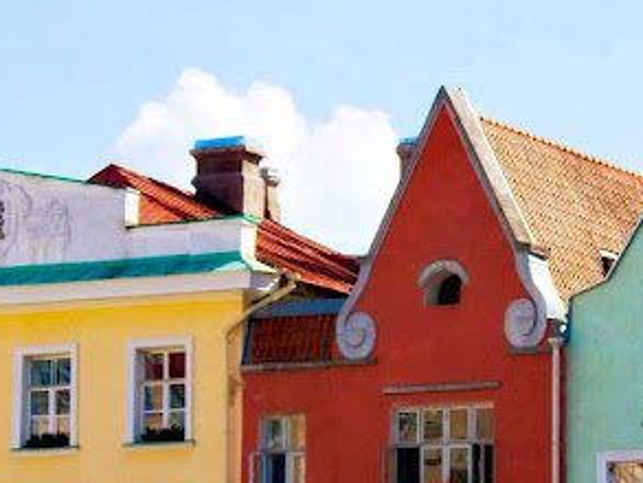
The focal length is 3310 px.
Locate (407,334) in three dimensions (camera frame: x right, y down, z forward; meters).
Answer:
(1.18, 1.29, 45.69)

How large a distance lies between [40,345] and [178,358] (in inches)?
91.4

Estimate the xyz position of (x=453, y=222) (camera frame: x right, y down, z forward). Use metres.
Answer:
(1.81, -0.26, 45.54)

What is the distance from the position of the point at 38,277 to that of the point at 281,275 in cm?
375

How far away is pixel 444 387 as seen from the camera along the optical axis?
4519 centimetres

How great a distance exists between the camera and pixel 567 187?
4833 cm

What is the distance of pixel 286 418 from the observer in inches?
1835

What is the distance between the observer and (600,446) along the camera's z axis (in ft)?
145

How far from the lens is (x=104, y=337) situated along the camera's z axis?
158 feet

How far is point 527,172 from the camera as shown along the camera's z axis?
47.1m

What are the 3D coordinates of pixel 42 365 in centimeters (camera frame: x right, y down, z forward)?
(-412, 183, 4892)

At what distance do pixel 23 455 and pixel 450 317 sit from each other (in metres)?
7.22

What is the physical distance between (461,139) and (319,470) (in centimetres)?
502

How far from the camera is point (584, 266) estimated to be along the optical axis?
47079 millimetres

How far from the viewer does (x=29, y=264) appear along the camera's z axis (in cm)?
4917

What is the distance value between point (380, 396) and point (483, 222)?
2822mm

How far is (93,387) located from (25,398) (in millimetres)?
1249

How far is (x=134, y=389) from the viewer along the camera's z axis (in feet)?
157
